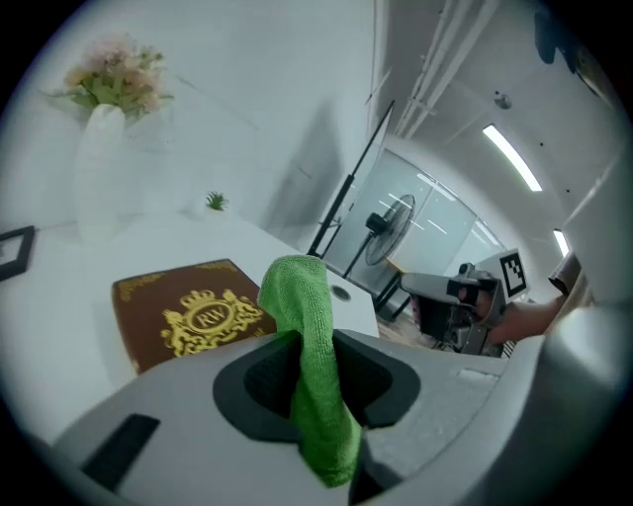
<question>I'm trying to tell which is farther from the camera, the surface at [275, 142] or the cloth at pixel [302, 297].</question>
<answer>That's the surface at [275, 142].</answer>
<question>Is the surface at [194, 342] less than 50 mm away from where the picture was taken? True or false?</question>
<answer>false</answer>
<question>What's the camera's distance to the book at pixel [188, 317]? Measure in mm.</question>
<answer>Roughly 106 mm.</answer>
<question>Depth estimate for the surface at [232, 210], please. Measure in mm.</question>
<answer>Around 541 mm.</answer>
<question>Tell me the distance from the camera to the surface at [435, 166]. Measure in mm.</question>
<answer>Roughly 2125 mm from the viewpoint.</answer>
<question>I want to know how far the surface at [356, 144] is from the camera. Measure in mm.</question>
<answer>Approximately 1662 mm.</answer>
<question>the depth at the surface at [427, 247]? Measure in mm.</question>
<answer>Its depth is about 2446 mm.</answer>
